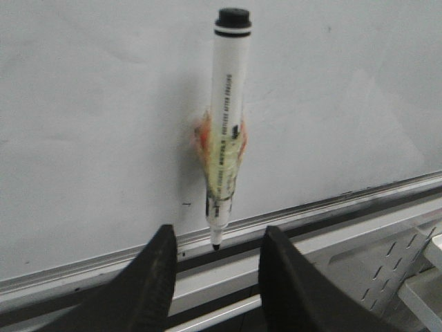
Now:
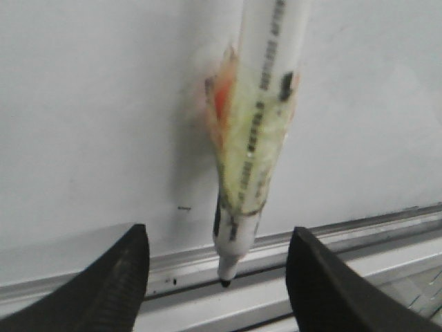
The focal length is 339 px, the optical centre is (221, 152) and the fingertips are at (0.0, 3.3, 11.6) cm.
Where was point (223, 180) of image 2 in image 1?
[208, 182]
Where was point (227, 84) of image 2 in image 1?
[206, 131]
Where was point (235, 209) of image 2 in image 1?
[216, 197]
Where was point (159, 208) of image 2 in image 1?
[171, 205]
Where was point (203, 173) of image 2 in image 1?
[196, 180]
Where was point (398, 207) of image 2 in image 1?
[336, 193]
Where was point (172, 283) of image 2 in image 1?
[182, 255]
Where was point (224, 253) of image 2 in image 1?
[213, 225]
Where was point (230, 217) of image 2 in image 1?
[214, 202]
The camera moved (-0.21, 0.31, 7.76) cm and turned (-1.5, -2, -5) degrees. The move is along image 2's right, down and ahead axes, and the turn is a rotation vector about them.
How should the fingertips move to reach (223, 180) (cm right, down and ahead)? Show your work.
Same point in image 1: (208, 182)
Lens distortion: small
Without the rotation = (208, 182) rotated by (1.5, 2, 5) degrees = (218, 172)
Shift in y = 172 − 180 = -8 px, too small to triangulate
Depth by eye ≈ 10.5 cm
Right of the camera = (x − centre x) × depth / focal length = (223 − 221) × 10.5 / 339 = 0.1 cm
Down from the camera = (y − centre y) × depth / focal length = (180 − 152) × 10.5 / 339 = 0.9 cm
Offset = (right, down, depth) − fingertips = (0.1, 0.9, 10.5) − (0.0, 3.3, 11.6) = (0.1, -2.4, -1.1) cm
Is that point where the fingertips would close? no
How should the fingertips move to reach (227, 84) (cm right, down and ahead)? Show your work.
Same point in image 1: (206, 131)
Lens distortion: small
Without the rotation = (206, 131) rotated by (1.5, 2, 5) degrees = (220, 121)
Shift in y = 121 − 84 = 37 px
Pixels from centre = 121 − 152 = -31 px
Depth = (focal length × move down − pixels from centre × move ahead) / shift = (339 × 0.31 − (-31) × 7.76) / 37 = (105.09 − (-240.56)) / 37 = 345.65 / 37 = 9.3 cm
Right of the camera = (x − centre x) × depth / focal length = (227 − 221) × 9.3 / 339 = 0.2 cm
Down from the camera = (y − centre y) × depth / focal length = (84 − 152) × 9.3 / 339 = -1.9 cm
Offset = (right, down, depth) − fingertips = (0.2, -1.9, 9.3) − (0.0, 3.3, 11.6) = (0.2, -5.2, -2.3) cm
Is that point where the fingertips would close? no
